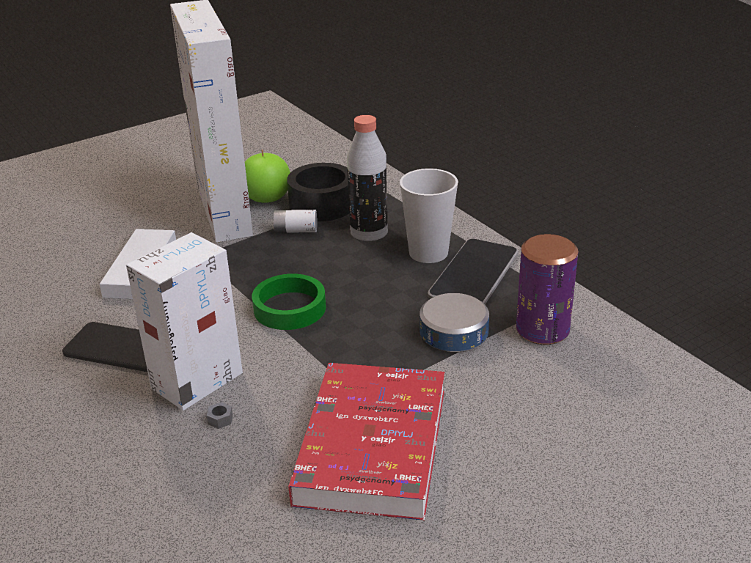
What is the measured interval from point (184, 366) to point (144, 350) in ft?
0.189

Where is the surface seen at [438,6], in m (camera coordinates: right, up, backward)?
(0.300, 1.302, -4.463)

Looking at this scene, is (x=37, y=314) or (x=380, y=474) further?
(x=37, y=314)

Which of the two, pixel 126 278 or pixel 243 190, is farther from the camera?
pixel 243 190

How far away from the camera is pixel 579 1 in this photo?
446.8 cm

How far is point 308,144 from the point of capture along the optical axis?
1.652 metres

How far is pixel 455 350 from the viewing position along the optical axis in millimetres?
1135

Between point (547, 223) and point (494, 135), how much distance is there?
622 mm

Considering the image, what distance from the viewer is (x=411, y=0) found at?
4552 millimetres

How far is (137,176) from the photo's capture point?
156.5 cm

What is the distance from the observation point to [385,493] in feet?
2.994

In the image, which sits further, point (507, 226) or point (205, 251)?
point (507, 226)

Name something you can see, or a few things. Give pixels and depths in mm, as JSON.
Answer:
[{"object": "can", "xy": [546, 289], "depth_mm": 1101}, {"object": "box", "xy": [213, 118], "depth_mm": 1275}]

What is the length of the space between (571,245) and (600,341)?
0.132 metres

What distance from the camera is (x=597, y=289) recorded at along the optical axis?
2.432 metres

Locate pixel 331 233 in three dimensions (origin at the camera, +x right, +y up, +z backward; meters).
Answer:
(-0.064, 0.071, -1.389)

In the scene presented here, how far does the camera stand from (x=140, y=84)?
3.727 metres

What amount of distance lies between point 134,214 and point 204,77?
1.008 feet
